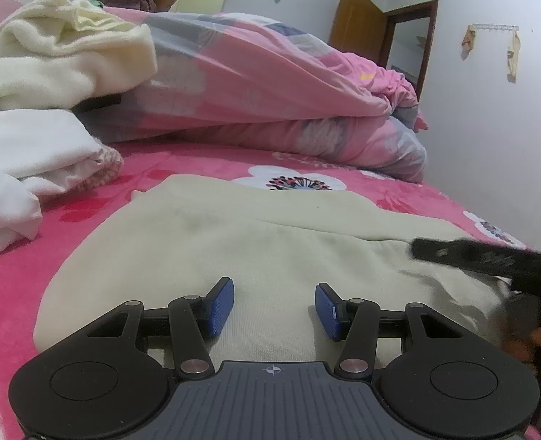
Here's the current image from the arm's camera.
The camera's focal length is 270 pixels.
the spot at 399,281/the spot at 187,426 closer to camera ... The spot at 187,426.
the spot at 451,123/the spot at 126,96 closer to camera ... The spot at 126,96.
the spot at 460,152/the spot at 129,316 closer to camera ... The spot at 129,316.
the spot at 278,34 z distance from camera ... 0.429 m.
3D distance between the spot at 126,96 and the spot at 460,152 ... 1.828 m.
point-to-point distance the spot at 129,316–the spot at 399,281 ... 0.183 m.
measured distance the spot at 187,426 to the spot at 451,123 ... 2.044 m.
